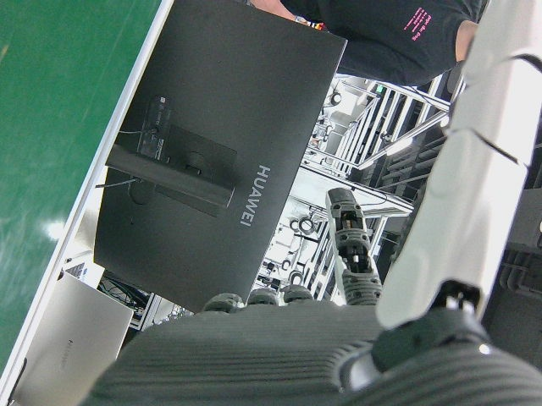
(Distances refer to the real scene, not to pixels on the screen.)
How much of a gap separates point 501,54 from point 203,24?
59.6 centimetres

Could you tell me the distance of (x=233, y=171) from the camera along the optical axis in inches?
25.18

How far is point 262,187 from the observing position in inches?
24.98

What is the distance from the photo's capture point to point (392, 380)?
66 mm

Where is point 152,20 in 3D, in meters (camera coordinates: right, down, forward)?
(-0.082, -0.126, 0.267)

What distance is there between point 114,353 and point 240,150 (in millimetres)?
505

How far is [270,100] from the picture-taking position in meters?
0.601

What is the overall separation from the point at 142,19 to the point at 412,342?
0.258 metres

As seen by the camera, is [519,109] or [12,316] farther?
[12,316]

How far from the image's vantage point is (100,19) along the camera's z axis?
0.699 ft

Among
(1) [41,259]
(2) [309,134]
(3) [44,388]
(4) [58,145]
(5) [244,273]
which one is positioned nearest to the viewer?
(4) [58,145]

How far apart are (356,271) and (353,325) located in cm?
9.7

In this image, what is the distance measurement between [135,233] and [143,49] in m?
0.499

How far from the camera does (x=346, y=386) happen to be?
0.234 feet

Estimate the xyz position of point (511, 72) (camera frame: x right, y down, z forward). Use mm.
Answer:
(47, -26, 77)

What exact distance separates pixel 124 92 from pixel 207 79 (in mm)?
369

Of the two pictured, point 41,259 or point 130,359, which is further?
point 41,259

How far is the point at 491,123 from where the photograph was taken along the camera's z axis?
0.251 ft

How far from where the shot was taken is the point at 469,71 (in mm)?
84

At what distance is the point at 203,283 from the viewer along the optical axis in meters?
0.700

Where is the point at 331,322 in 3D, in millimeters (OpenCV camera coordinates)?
(14, 27, 92)

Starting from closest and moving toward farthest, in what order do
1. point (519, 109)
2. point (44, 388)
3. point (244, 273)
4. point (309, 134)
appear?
point (519, 109), point (309, 134), point (244, 273), point (44, 388)
